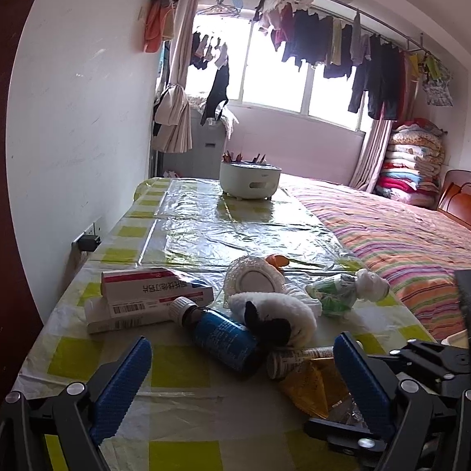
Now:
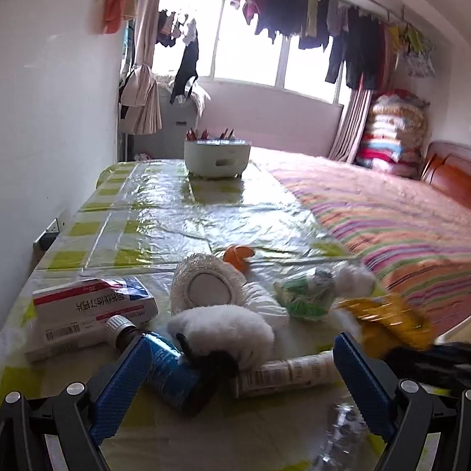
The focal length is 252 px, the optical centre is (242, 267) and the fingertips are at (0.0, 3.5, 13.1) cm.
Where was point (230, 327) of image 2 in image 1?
[290, 305]
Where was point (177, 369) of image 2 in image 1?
[241, 334]
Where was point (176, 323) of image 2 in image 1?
[240, 300]
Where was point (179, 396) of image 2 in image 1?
[240, 357]
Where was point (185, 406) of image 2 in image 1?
[244, 367]
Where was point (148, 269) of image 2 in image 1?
[197, 269]
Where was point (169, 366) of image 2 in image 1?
[233, 333]
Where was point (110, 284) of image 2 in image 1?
[174, 273]
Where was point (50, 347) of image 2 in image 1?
[115, 320]
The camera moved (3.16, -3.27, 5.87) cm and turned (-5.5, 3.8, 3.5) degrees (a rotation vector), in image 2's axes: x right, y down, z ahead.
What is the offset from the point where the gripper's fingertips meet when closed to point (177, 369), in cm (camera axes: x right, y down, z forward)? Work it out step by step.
In image 1: (241, 334)
Lens distortion: too large to triangulate
Depth ≈ 16.5 cm
Right of the camera ≈ -4.6 cm
Down from the camera ≈ 7.3 cm
Offset = (right, down, depth) − fingertips = (-4.6, 7.3, 16.5) − (0.0, 3.5, 13.1) = (-4.6, 3.8, 3.4) cm
Between the fingers? no
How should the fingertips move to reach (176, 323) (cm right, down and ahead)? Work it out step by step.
In image 1: (240, 300)
Lens distortion: small
Without the rotation = (240, 300) rotated by (5.5, -3.8, -3.5) degrees = (225, 276)
Parallax in x = 225 − 176 = 49 px
Pixels from centre = 225 − 242 = -17 px
Depth = (focal length × move right − pixels from centre × move ahead) / parallax = (252 × 3.16 − (-17) × 5.87) / 49 = (796.32 − (-99.79)) / 49 = 896.11 / 49 = 18.3 cm
Right of the camera ≈ -4.9 cm
Down from the camera ≈ 4.2 cm
Offset = (right, down, depth) − fingertips = (-4.9, 4.2, 18.3) − (0.0, 3.5, 13.1) = (-4.9, 0.7, 5.2) cm
Between the fingers? no
